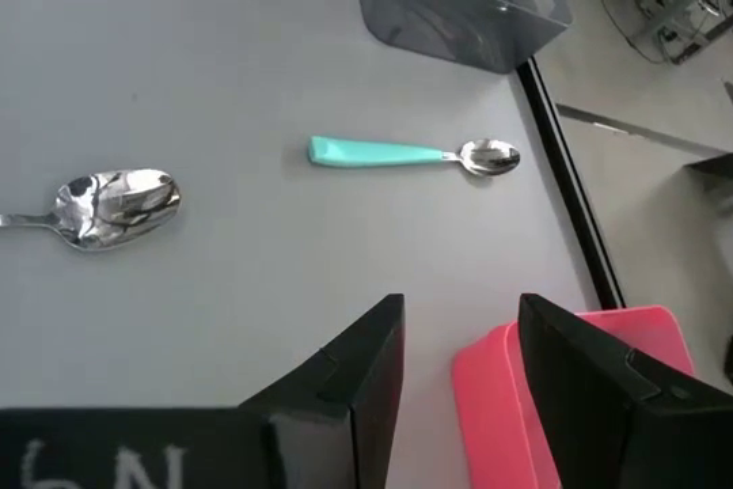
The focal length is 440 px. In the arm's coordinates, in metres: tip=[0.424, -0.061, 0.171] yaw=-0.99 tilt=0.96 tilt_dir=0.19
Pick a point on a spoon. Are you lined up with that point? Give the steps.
Spoon: at (114, 204)
Going straight down, the gripper lands at: (300, 405)
Gap right in the picture ~ -0.110 m
Gap up in the picture ~ 0.082 m
Picture right, in the arm's axes = (cos(yaw), sin(yaw)) = (cos(-0.99), sin(-0.99)) = (0.549, -0.836)
Picture up, in the arm's axes = (-sin(yaw), cos(yaw)) = (0.836, 0.549)
Move = gap right * picture right + gap up * picture up = -0.110 * (0.549, -0.836) + 0.082 * (0.836, 0.549) = (0.008, 0.137) m
New position = tip + move = (0.424, -0.061) + (0.008, 0.137) = (0.432, 0.076) m
Length of the move = sqrt(0.008**2 + 0.137**2) = 0.137 m
Lined up (within 0.02 m)? 0.137 >= 0.02, so no
